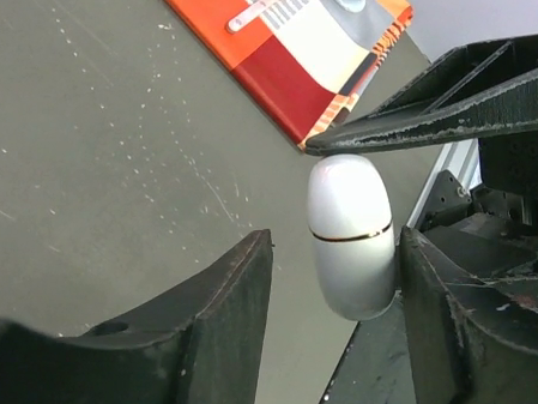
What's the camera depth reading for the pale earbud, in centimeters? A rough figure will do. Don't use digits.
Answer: twelve centimetres
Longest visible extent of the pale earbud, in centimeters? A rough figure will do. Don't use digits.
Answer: five centimetres
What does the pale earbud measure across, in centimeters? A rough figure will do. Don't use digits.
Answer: two centimetres
